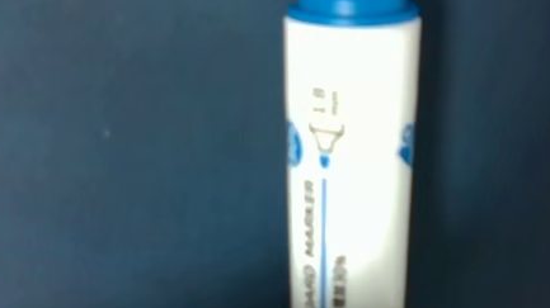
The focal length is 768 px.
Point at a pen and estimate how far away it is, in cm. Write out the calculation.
Position in the image: (348, 194)
Edges: (289, 217), (409, 217)
Span in the image = 409 - 289 = 120 px
Actual span: about 1.6 cm
Distance from the camera = focal length * actual span / span in the image = 768 * 1.6 / 120 = 10.2 cm
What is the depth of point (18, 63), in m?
0.113
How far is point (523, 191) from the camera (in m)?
0.128
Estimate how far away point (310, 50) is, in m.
0.090
